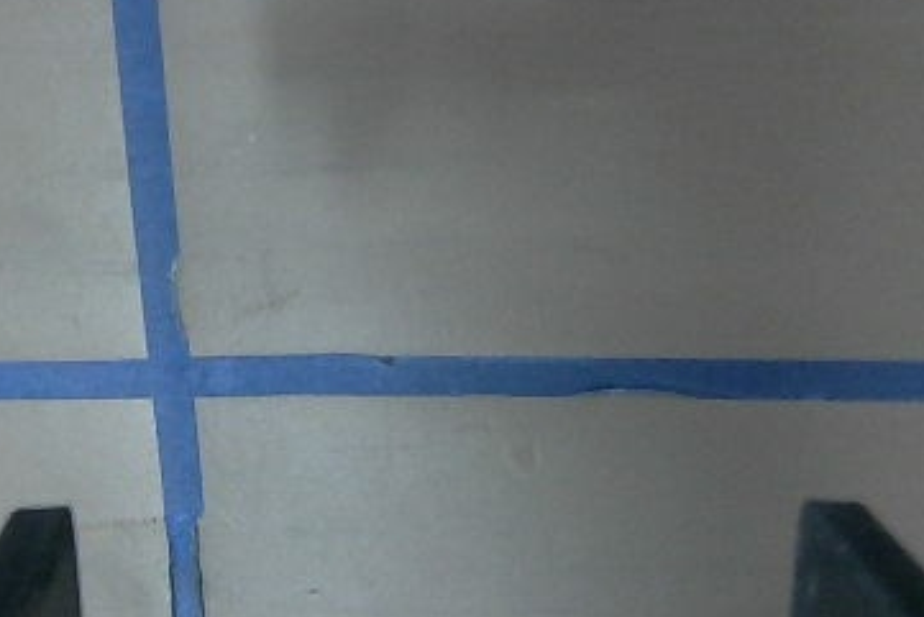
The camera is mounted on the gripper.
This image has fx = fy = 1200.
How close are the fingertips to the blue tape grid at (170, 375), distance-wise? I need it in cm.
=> It measures 13.3 centimetres.
